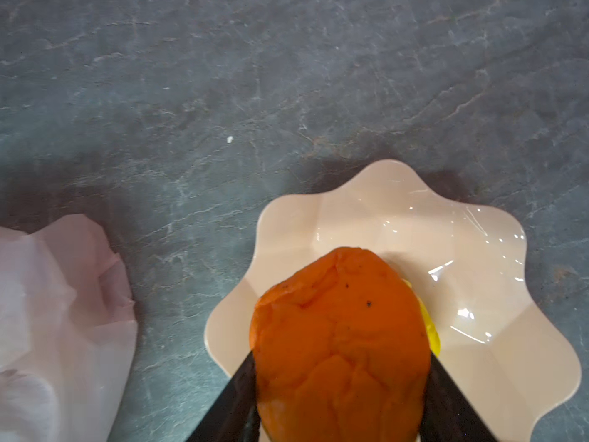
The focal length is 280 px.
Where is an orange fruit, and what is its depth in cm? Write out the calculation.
Position in the image: (338, 329)
Endpoints: (254, 355), (430, 355)
Apparent size = 430 - 254 = 176 px
Real size ≈ 5.2 cm
Distance = focal length × real size / apparent size = 280 × 5.2 / 176 = 8.3 cm
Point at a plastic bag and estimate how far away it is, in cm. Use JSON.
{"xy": [38, 326], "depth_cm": 19.6}
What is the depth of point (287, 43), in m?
0.315
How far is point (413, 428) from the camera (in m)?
0.079
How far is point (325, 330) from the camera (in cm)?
8.2
